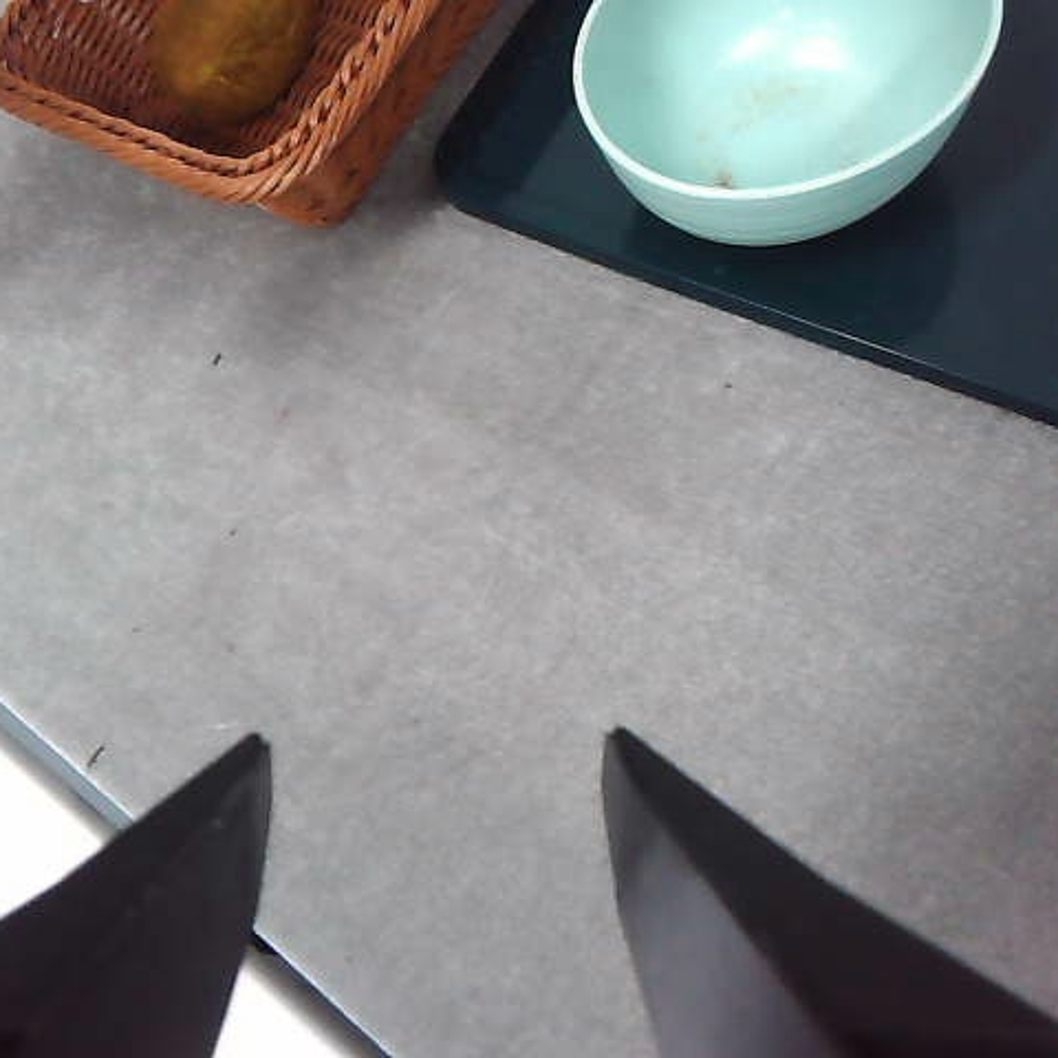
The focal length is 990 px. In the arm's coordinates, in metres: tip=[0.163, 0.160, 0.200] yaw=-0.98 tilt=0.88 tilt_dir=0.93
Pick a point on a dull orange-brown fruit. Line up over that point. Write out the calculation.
Dull orange-brown fruit: pixel (225, 56)
Spot straight below the gripper: (672, 899)
Gap right in the image ≈ -0.133 m
Gap up in the image ≈ 0.303 m
Image right, in the arm's axes = (cos(yaw), sin(yaw)) = (cos(-0.98), sin(-0.98)) = (0.557, -0.830)
Image up, in the arm's axes = (-sin(yaw), cos(yaw)) = (0.830, 0.557)
Move = gap right × image right + gap up × image up = -0.133 × (0.557, -0.830) + 0.303 × (0.830, 0.557) = (0.177, 0.279) m
New position = tip + move = (0.163, 0.160) + (0.177, 0.279) = (0.340, 0.439) m
Length of the move = √(0.177² + 0.279²) = 0.330 m
Lined up already (within 0.02 m)? 0.330 ≥ 0.02, so no
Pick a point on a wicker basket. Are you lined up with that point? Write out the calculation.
Wicker basket: pixel (65, 65)
Spot straight below the gripper: (672, 899)
Gap right in the image ≈ -0.221 m
Gap up in the image ≈ 0.341 m
Image right, in the arm's axes = (cos(yaw), sin(yaw)) = (cos(-0.98), sin(-0.98)) = (0.557, -0.830)
Image up, in the arm's axes = (-sin(yaw), cos(yaw)) = (0.830, 0.557)
Move = gap right × image right + gap up × image up = -0.221 × (0.557, -0.830) + 0.341 × (0.830, 0.557) = (0.160, 0.373) m
New position = tip + move = (0.163, 0.160) + (0.160, 0.373) = (0.323, 0.533) m
Length of the move = √(0.160² + 0.373²) = 0.406 m
Lined up (within 0.02 m)? 0.406 ≥ 0.02, so no
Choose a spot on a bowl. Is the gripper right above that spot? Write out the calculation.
Bowl: pixel (763, 122)
Spot straight below the gripper: (672, 899)
Gap right in the image ≈ 0.057 m
Gap up in the image ≈ 0.253 m
Image right, in the arm's axes = (cos(yaw), sin(yaw)) = (cos(-0.98), sin(-0.98)) = (0.557, -0.830)
Image up, in the arm's axes = (-sin(yaw), cos(yaw)) = (0.830, 0.557)
Move = gap right × image right + gap up × image up = 0.057 × (0.557, -0.830) + 0.253 × (0.830, 0.557) = (0.242, 0.094) m
New position = tip + move = (0.163, 0.160) + (0.242, 0.094) = (0.405, 0.254) m
Length of the move = √(0.242² + 0.094²) = 0.260 m
Lined up (within 0.02 m)? 0.260 ≥ 0.02, so no
